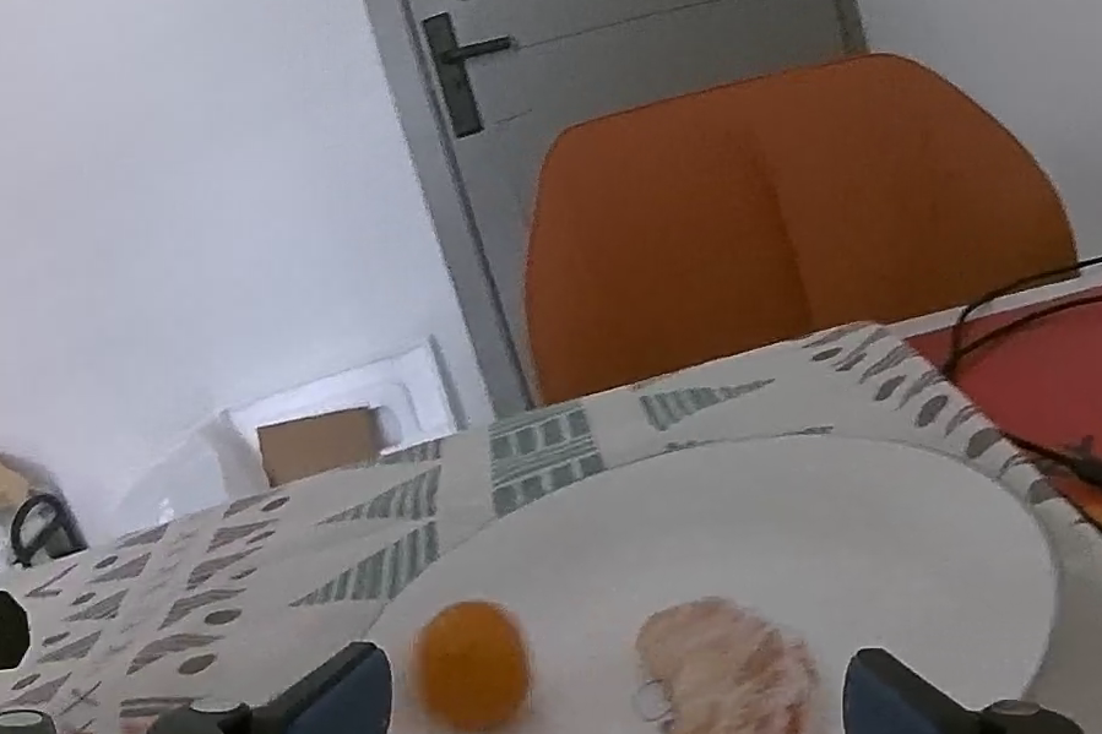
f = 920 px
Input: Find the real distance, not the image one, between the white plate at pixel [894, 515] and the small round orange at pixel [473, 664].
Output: 13.8cm
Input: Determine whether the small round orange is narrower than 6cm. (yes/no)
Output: yes
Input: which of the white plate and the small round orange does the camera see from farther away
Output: the white plate
